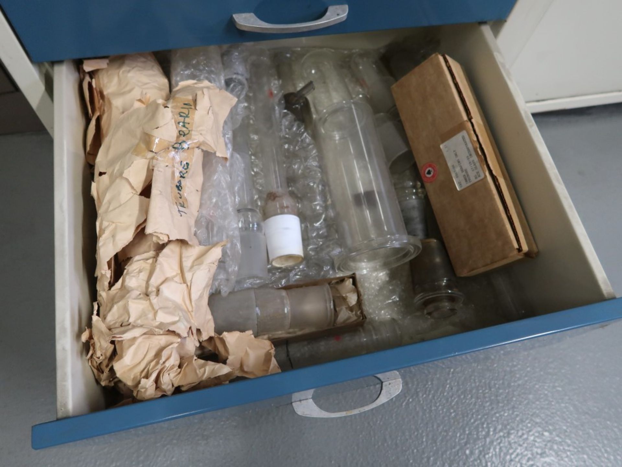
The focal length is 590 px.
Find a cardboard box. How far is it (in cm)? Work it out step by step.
Position in the image: (462, 169)
Endpoints: (423, 63), (497, 266)
Size in pixels = √((497 − 423)² + (266 − 63)²) = 216 px
Physical size ≈ 26.5 cm
Distance = focal length × physical size / size in pixels = 590 × 26.5 / 216 = 72.4 cm
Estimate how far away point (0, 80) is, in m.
0.79
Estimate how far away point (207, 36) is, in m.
0.68
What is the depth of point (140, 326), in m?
0.58
